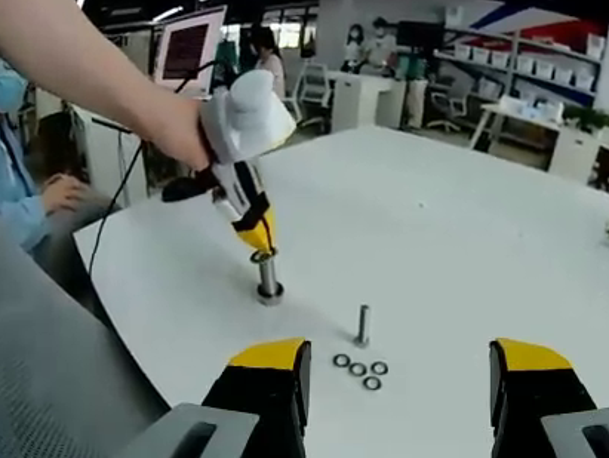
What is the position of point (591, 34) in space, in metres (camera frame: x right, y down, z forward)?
(4.288, -3.103, 2.579)

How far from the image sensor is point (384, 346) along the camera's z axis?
13.28 inches

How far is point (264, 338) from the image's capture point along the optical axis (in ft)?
1.164

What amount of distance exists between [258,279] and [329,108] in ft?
12.358

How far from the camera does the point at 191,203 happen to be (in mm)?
647

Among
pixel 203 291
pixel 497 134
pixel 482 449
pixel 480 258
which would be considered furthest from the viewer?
pixel 497 134

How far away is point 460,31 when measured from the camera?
4.134 m

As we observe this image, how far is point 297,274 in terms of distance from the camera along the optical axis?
1.488 ft

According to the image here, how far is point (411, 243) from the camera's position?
51.4 centimetres

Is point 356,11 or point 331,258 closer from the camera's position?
point 331,258

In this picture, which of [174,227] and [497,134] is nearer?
[174,227]

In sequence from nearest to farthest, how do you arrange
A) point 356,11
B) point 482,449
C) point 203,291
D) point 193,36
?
point 482,449
point 203,291
point 193,36
point 356,11

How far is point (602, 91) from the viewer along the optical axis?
108.61 inches

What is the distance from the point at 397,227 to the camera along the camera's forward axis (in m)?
0.563

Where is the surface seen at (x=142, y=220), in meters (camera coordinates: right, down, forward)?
(-0.340, -0.011, 0.587)

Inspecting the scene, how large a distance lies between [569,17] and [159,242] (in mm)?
5990

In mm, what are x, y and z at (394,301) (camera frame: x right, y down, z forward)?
(118, 99, 401)

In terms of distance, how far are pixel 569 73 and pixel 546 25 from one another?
958 millimetres

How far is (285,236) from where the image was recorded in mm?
542

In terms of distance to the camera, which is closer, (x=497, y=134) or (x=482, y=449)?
(x=482, y=449)

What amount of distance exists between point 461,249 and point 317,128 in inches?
151.78

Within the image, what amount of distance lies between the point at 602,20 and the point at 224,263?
604.5 centimetres

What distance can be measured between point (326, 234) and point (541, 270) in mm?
388
